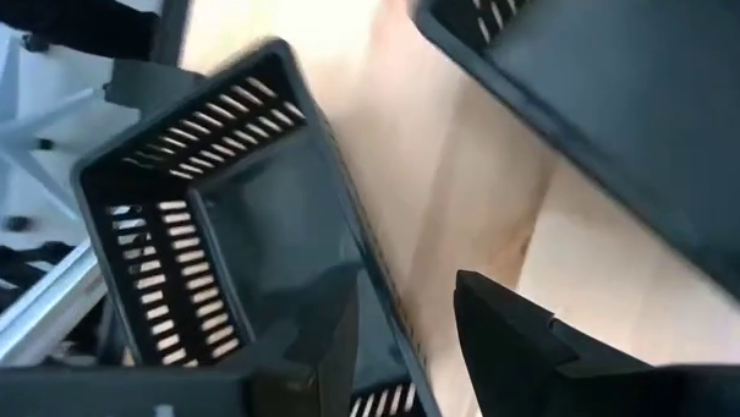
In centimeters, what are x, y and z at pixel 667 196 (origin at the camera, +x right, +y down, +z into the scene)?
(11.2, -0.5, 14.7)

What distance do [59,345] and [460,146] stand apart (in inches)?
8.57

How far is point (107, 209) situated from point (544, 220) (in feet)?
0.609

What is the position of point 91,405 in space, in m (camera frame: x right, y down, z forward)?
(-0.025, 0.018, 0.035)

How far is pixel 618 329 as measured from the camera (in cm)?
15.5

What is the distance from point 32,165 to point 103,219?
4.800ft

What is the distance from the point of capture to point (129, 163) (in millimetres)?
172

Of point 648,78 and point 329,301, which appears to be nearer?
point 329,301

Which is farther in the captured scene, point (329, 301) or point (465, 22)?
point (465, 22)

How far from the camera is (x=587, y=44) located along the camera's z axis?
0.506 feet

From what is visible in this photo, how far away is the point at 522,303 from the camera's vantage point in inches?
3.15

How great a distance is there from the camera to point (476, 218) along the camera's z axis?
6.68 inches

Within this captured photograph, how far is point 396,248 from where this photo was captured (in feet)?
0.592

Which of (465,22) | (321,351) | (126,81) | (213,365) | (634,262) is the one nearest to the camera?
(321,351)

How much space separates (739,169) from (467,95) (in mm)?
102

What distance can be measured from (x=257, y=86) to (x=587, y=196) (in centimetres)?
13.7

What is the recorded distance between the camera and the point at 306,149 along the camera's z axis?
0.624 feet

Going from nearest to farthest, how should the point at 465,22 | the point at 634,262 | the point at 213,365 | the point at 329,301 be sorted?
the point at 329,301 < the point at 465,22 < the point at 634,262 < the point at 213,365

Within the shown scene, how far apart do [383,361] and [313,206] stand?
0.262 ft

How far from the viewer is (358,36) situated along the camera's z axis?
0.595ft

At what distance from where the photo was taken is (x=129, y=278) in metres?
0.169

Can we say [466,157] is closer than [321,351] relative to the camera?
No

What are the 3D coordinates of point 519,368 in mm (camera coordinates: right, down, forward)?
(26, 28, 69)
